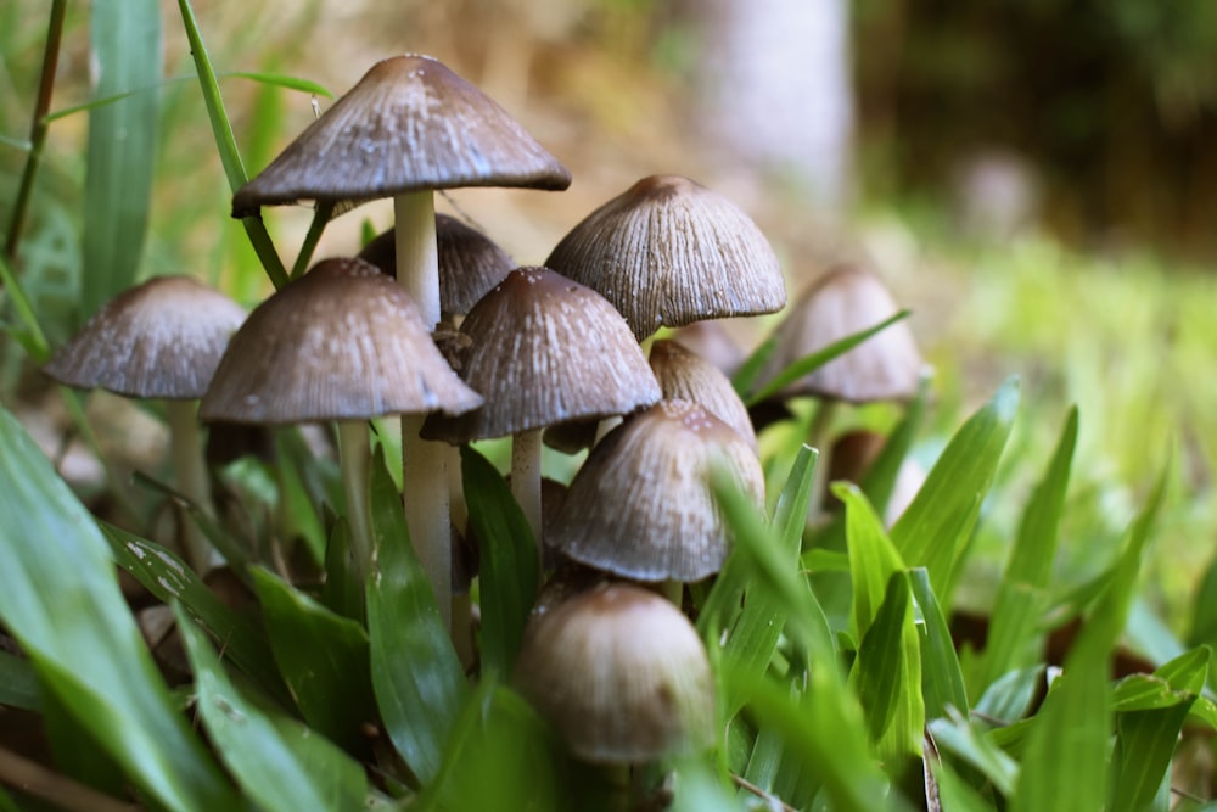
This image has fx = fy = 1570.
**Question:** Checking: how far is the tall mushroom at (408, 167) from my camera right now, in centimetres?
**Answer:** 21.6 centimetres

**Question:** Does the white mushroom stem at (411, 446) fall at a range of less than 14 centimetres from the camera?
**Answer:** no

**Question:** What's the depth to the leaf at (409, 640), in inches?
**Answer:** 9.2 inches

